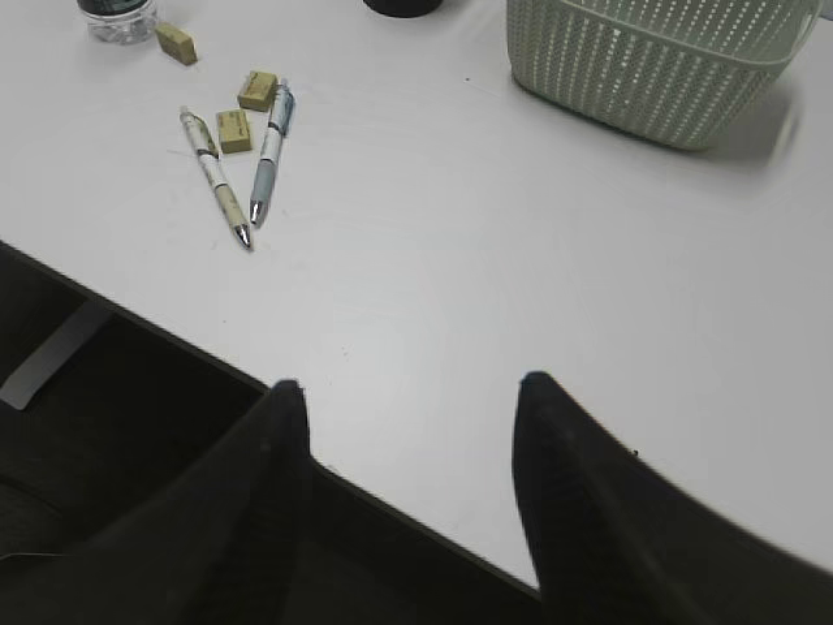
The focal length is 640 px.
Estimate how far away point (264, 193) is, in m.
0.437
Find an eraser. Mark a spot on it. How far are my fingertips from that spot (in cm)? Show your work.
Where the fingertips would meet: at (413, 422), depth ≈ 12.1 cm
Eraser: at (258, 91), depth ≈ 48.7 cm
Forward = object depth − fingertip depth = 48.7 − 12.1 = 36.6 cm
Right of the fingertips ≈ -12.1 cm
Down from the fingertips ≈ -17.4 cm
Distance = √(forward² + right² + down²) = √(36.6² + (-12.1)² + (-17.4)²) = 42.3 cm
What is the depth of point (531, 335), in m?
0.388
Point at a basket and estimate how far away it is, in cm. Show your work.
Location: (664, 70)
Opposite edges: (514, 74), (778, 74)
Apparent size = 778 − 514 = 264 px
Real size ≈ 18.4 cm
Depth = focal length × real size ÷ apparent size = 640 × 18.4 ÷ 264 = 44.6 cm
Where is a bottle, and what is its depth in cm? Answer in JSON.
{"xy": [122, 22], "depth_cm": 51.4}
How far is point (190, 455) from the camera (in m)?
1.049
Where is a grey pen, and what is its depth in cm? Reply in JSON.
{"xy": [281, 113], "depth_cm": 47.8}
